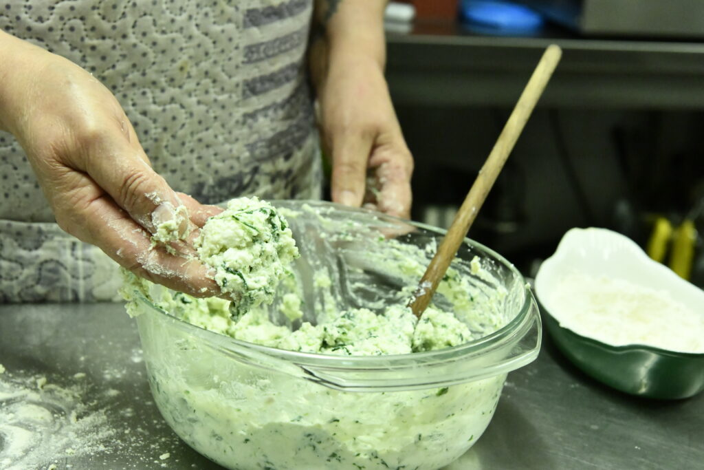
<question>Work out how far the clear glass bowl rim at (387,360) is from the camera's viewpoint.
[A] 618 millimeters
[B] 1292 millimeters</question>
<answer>[A] 618 millimeters</answer>
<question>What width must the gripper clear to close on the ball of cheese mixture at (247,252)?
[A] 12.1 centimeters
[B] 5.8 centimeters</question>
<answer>[B] 5.8 centimeters</answer>
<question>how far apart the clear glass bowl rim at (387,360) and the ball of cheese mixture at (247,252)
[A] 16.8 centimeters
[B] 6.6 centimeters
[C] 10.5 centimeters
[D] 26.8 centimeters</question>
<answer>[C] 10.5 centimeters</answer>
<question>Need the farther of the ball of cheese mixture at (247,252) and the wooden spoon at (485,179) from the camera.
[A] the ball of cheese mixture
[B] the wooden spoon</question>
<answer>[B] the wooden spoon</answer>
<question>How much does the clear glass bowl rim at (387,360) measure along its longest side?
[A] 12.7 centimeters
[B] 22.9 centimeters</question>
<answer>[B] 22.9 centimeters</answer>
